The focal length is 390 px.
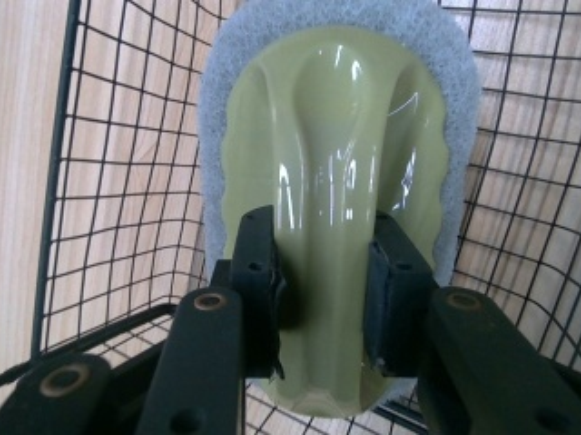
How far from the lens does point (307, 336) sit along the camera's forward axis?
8.8 centimetres

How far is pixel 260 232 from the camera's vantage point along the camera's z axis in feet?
0.29

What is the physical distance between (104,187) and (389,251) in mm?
181

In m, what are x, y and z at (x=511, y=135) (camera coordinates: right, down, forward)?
(0.076, -0.029, 0.138)

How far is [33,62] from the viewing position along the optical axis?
22.5 cm

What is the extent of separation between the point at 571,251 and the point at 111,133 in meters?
0.21

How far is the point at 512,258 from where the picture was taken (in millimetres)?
142

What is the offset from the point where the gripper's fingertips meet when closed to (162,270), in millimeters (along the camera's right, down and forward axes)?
(-71, 21, 85)

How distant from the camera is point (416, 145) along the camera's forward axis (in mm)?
97

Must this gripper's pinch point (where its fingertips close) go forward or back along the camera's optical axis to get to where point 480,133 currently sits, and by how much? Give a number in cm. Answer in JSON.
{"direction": "forward", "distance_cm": 3.0}

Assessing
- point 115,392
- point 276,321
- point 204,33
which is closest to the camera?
point 115,392

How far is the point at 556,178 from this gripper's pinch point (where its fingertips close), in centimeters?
8.9

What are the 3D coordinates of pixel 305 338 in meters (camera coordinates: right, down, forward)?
(0.003, 0.027, 0.088)

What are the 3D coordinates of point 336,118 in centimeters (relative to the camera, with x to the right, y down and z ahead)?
(1.0, -2.1, 8.2)

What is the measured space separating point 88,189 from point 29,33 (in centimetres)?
10.2

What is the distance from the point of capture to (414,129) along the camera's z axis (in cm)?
9.6

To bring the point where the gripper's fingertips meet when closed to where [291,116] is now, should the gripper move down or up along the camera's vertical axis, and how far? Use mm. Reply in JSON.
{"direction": "up", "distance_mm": 28}

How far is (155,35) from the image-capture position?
18.9 centimetres

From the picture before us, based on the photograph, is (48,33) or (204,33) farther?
(48,33)

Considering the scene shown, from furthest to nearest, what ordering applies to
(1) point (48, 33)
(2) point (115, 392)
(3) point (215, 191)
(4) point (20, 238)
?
(4) point (20, 238)
(1) point (48, 33)
(3) point (215, 191)
(2) point (115, 392)

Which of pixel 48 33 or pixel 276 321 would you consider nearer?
pixel 276 321

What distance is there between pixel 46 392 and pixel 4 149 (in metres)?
0.25

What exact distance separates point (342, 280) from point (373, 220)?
0.57 inches

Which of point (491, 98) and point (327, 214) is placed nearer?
point (327, 214)

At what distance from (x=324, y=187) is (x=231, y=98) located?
0.03 metres

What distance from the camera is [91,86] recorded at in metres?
0.21

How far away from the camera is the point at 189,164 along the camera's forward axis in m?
0.19
